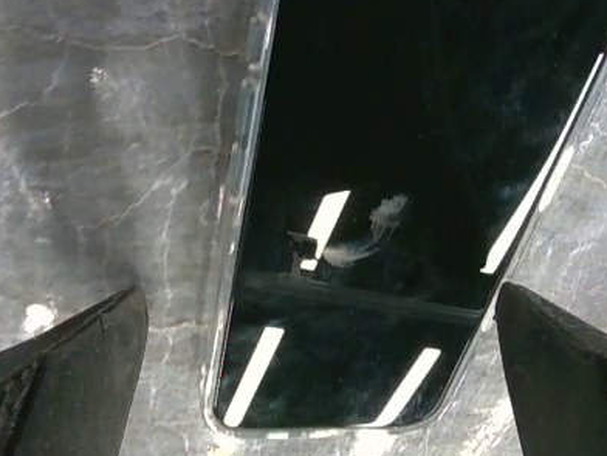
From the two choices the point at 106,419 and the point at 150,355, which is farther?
the point at 150,355

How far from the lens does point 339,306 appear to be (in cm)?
15.5

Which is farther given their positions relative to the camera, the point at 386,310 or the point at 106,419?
the point at 386,310

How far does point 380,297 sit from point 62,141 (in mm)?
83

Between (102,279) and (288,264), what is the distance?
46 millimetres

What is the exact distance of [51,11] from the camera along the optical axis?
11.3 centimetres

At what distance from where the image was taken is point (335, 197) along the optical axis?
0.136 m

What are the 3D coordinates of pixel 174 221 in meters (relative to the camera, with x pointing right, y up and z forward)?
(-0.030, 0.002, 0.143)

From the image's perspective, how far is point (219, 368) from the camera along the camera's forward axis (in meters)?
0.161

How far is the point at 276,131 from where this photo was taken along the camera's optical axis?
0.125m

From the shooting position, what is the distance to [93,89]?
0.122 metres

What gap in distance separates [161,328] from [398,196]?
0.072 m

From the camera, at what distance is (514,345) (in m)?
0.130

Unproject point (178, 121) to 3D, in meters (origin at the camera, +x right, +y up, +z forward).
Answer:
(-0.026, 0.022, 0.129)

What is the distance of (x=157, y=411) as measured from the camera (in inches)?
7.09

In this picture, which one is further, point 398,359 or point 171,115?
point 398,359

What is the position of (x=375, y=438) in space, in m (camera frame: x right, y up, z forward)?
(0.024, -0.071, 0.206)

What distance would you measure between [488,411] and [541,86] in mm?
124

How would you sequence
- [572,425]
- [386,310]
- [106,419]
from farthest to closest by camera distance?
1. [386,310]
2. [106,419]
3. [572,425]

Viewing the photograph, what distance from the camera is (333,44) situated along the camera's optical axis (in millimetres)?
117

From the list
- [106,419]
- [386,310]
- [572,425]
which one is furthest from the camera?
[386,310]

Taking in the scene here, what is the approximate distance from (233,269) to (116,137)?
4.0 centimetres

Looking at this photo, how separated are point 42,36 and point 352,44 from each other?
0.192 feet
